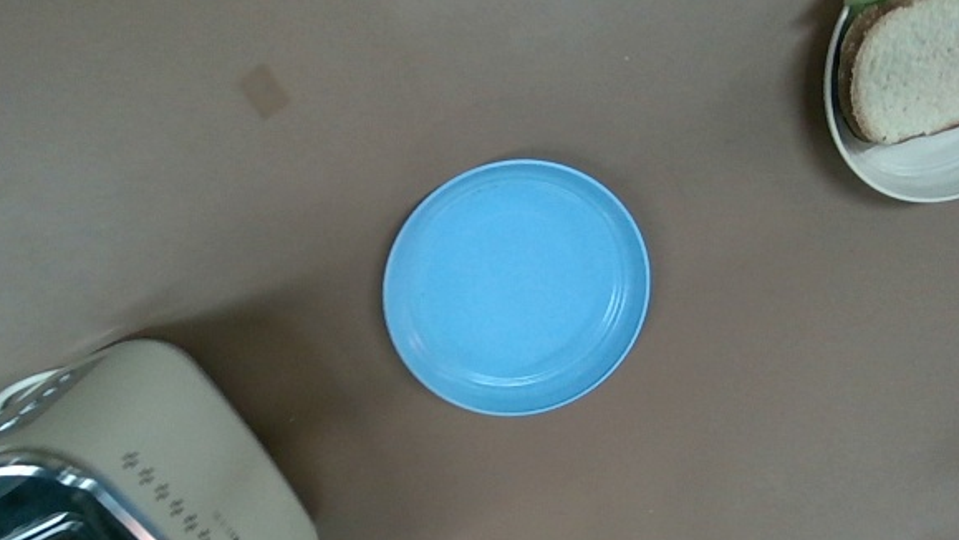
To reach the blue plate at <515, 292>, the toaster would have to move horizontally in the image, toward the right.
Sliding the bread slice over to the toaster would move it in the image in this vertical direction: down.
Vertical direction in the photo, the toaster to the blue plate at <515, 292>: up.
